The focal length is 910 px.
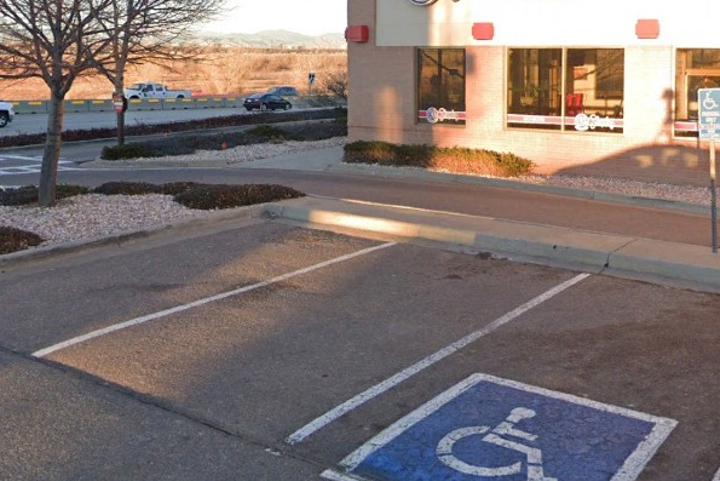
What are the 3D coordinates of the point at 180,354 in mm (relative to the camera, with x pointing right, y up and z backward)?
(-1571, -999, -8243)

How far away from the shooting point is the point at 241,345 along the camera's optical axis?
334 inches

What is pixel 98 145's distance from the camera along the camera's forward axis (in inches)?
1235

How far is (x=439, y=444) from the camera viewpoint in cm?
628

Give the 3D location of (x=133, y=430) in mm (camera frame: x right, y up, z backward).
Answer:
(-1573, -1324, -6572)

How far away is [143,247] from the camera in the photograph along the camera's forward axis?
12.6m

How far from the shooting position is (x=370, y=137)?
939 inches

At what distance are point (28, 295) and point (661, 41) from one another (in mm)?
13799

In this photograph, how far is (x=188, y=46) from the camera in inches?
861

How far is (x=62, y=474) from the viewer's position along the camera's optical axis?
5.88 meters

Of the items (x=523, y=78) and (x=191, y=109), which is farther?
(x=191, y=109)

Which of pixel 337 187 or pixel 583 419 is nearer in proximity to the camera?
pixel 583 419

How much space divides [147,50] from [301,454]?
1161 cm

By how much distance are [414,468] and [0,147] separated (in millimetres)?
25999

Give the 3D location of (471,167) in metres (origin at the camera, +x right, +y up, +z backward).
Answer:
(2.49, 1.62, -20.13)

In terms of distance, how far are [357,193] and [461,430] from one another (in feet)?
38.3

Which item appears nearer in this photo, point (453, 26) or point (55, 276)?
point (55, 276)

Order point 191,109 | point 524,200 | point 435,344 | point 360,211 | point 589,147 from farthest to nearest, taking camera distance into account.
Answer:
1. point 191,109
2. point 589,147
3. point 524,200
4. point 360,211
5. point 435,344

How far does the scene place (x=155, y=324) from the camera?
30.0 ft

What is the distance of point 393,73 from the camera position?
2293 cm

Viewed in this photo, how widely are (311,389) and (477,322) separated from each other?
237cm

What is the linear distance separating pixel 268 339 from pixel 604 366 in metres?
3.09

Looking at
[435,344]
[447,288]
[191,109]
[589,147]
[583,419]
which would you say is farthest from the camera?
[191,109]
